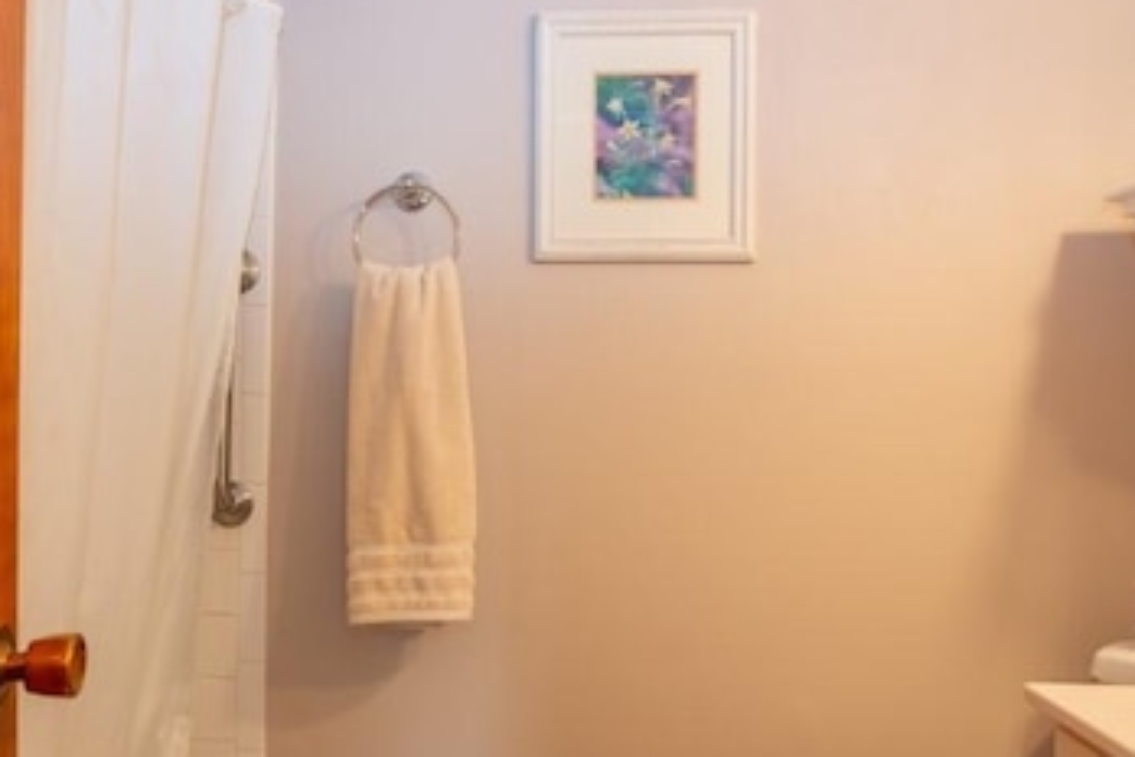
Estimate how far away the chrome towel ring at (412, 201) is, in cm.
152.0
